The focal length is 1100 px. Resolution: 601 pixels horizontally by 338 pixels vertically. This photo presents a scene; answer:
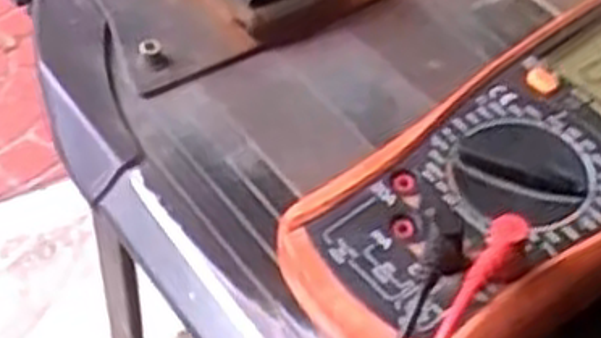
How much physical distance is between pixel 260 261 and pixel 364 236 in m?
0.05

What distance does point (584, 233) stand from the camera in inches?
14.14

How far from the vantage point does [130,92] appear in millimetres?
452

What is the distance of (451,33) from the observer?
1.625 ft

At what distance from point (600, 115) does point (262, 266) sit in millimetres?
130

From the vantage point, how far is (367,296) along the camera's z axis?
0.35 meters

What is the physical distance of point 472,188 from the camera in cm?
37.1

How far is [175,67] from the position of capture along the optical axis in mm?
461

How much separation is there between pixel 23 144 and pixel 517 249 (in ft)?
2.60

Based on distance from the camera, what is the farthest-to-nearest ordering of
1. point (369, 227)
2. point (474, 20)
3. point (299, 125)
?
point (474, 20) → point (299, 125) → point (369, 227)

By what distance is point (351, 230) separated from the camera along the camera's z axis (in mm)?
364

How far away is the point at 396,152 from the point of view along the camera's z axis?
382mm

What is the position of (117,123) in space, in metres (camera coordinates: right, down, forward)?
(-0.073, -0.018, 0.437)

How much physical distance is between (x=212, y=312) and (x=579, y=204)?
0.13 m

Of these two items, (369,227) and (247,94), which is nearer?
(369,227)

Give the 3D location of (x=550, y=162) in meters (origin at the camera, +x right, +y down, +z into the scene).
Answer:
(0.085, -0.002, 0.378)

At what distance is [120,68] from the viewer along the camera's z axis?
459mm

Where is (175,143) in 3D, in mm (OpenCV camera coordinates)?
(-50, -10, 435)

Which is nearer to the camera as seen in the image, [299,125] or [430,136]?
[430,136]

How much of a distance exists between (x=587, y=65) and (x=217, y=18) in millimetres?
161

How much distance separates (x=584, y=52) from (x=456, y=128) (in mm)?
64

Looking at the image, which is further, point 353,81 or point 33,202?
point 33,202

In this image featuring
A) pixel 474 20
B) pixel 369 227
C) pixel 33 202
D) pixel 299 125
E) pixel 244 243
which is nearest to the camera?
pixel 369 227
